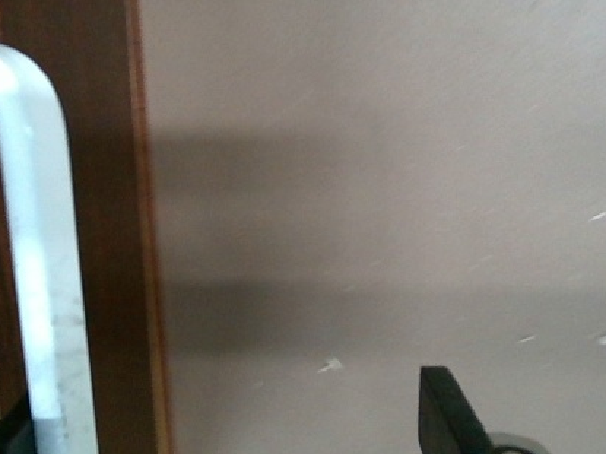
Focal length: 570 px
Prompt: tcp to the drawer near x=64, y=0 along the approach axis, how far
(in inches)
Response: ~1.7 in

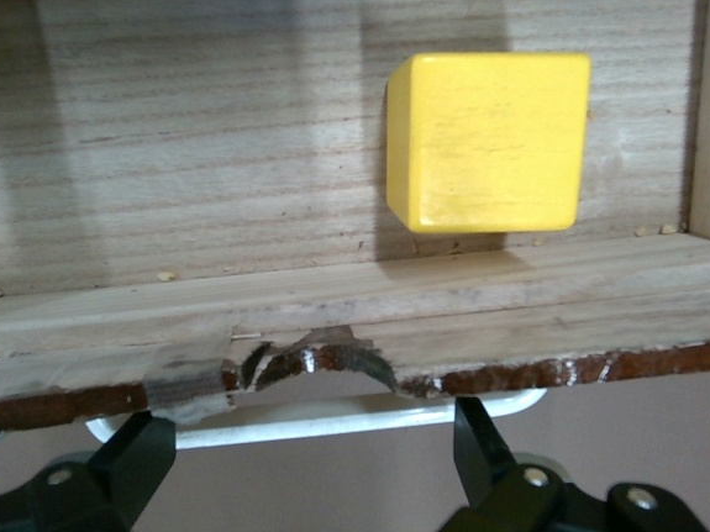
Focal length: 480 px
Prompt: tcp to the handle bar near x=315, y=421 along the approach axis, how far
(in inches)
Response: ~1.1 in

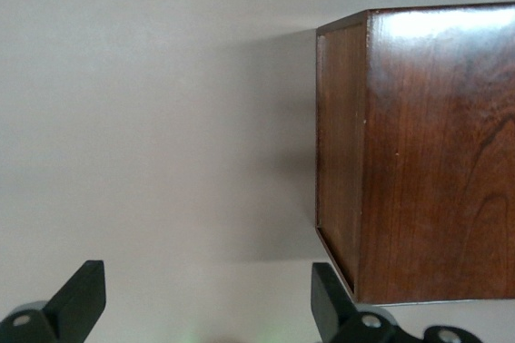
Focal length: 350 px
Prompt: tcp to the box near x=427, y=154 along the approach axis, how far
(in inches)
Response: ~8.8 in

